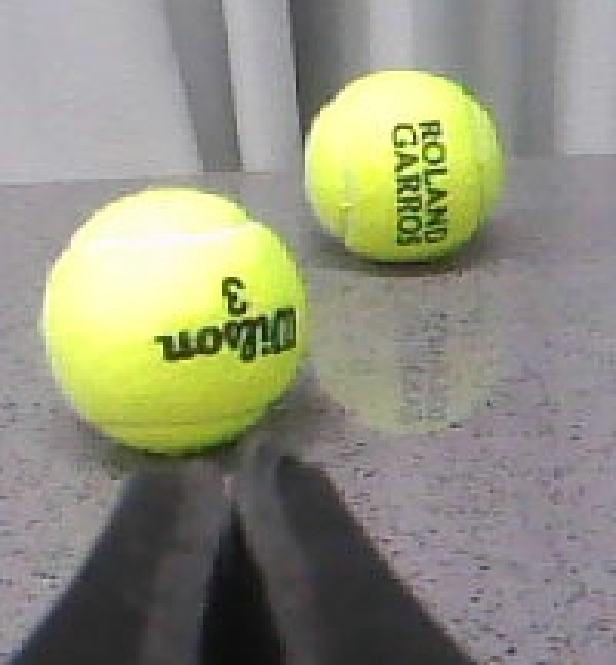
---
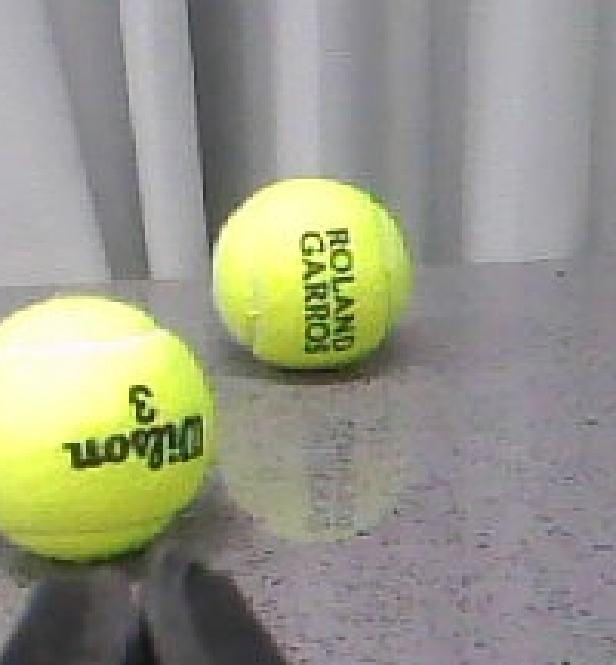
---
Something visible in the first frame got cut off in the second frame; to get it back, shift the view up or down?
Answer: Down.
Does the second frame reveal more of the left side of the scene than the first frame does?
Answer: No.
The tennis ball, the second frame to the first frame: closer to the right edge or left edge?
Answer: Right edge.
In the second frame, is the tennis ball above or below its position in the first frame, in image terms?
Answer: Below.
